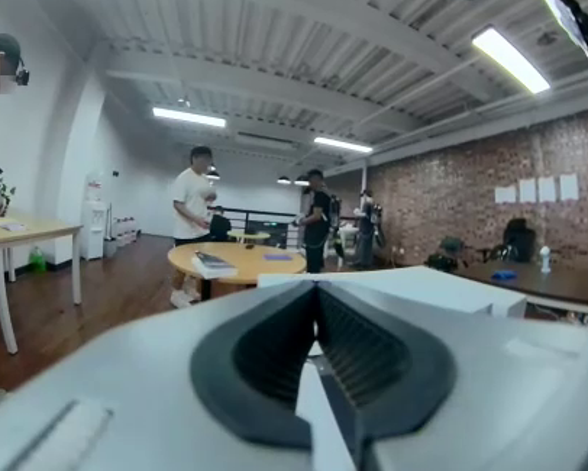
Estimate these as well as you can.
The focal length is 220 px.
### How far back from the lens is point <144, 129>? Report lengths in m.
about 3.8 m

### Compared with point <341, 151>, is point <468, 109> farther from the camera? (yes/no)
no

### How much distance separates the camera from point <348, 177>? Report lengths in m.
about 4.8 m

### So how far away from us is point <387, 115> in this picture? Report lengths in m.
about 2.9 m

